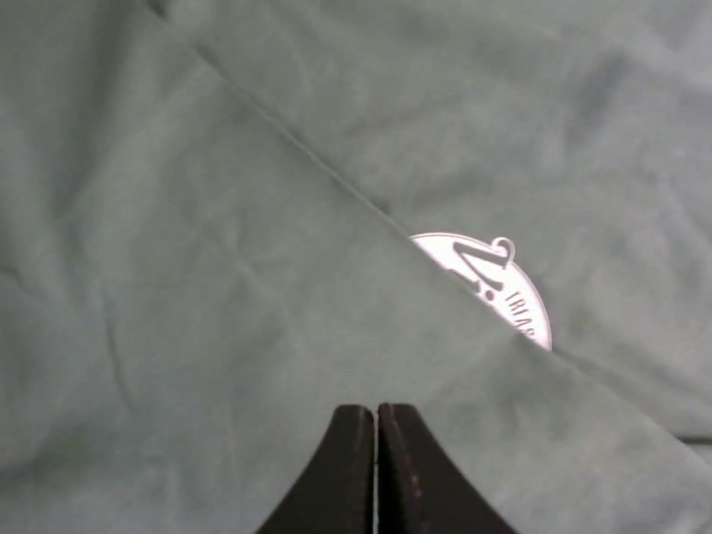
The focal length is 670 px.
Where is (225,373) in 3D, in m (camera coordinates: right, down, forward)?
(-0.046, 0.038, 0.238)

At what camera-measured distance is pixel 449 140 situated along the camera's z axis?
0.843 feet

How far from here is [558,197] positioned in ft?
0.85

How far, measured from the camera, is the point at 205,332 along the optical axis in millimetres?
239

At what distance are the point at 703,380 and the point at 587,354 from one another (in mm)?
46

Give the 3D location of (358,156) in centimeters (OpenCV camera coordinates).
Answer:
(0.1, -4.1, 25.1)

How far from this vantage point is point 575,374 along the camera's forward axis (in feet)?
0.82

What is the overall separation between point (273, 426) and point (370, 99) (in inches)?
4.95

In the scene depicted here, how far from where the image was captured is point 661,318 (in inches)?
10.14

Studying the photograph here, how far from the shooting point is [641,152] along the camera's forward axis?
265mm

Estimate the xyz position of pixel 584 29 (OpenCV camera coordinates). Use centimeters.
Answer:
(9.0, -9.4, 26.9)

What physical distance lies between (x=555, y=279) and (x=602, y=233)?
2.7cm

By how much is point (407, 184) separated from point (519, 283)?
2.22 inches

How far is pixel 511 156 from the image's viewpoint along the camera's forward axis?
0.26m

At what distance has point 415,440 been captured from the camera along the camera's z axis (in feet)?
0.32

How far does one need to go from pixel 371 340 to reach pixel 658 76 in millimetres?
156

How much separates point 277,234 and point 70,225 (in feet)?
0.24

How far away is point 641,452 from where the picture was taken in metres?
0.25
